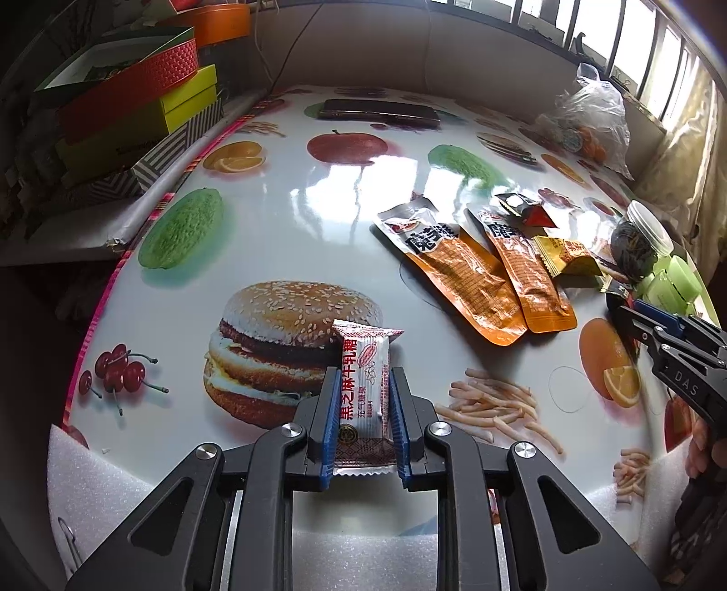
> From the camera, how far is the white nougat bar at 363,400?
~10.7 centimeters
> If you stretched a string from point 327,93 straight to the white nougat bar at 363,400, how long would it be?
~48.7 centimeters
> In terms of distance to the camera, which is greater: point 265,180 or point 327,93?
point 327,93
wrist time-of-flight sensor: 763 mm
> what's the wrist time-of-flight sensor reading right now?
it's reading 763 mm.
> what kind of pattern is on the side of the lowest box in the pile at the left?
black and white stripes
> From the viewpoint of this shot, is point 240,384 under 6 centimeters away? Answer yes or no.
no
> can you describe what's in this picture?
a gripper is holding a small wrapped snack over a table covered with printed food pictures, with more snack packets, a stack of boxes and another gripper around it.
